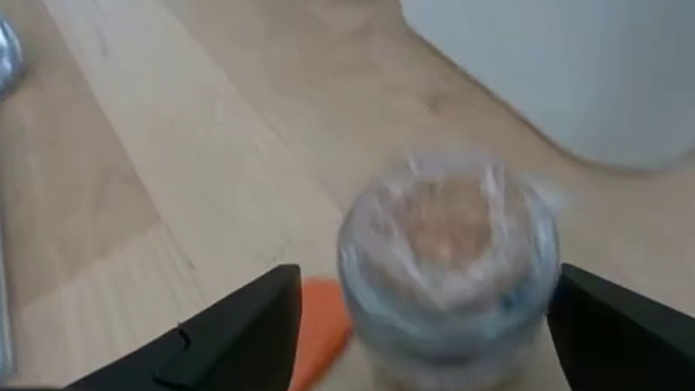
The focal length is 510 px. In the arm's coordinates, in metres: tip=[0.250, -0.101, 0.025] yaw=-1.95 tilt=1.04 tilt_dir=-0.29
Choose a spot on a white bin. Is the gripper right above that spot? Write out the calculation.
White bin: pixel (656, 16)
Where the gripper would land: (421, 281)
Error right in the picture ≈ 0.052 m
Error up in the picture ≈ 0.040 m
Picture right, in the arm's axes = (cos(yaw), sin(yaw)) = (cos(-1.95), sin(-1.95)) = (-0.370, -0.929)
Picture up, in the arm's axes = (-sin(yaw), cos(yaw)) = (0.929, -0.370)
Move = error right × picture right + error up × picture up = 0.052 × (-0.370, -0.929) + 0.040 × (0.929, -0.370) = (0.018, -0.063) m
New position = tip + move = (0.250, -0.101) + (0.018, -0.063) = (0.268, -0.164) m
Distance to move = √(0.018² + (-0.063)²) = 0.066 m
Lined up (within 0.02 m)? 0.066 ≥ 0.02, so no
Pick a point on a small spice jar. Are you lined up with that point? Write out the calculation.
Small spice jar: pixel (449, 275)
Where the gripper would land: (421, 281)
Error right in the picture ≈ 0.005 m
Error up in the picture ≈ -0.013 m
Picture right, in the arm's axes = (cos(yaw), sin(yaw)) = (cos(-1.95), sin(-1.95)) = (-0.370, -0.929)
Picture up, in the arm's axes = (-sin(yaw), cos(yaw)) = (0.929, -0.370)
Move = error right × picture right + error up × picture up = 0.005 × (-0.370, -0.929) + (-0.013) × (0.929, -0.370) = (-0.014, 0.000) m
New position = tip + move = (0.250, -0.101) + (-0.014, 0.000) = (0.236, -0.101) m
Distance to move = √((-0.014)² + 0.000²) = 0.014 m
Lined up (within 0.02 m)? 0.014 < 0.02, so yes
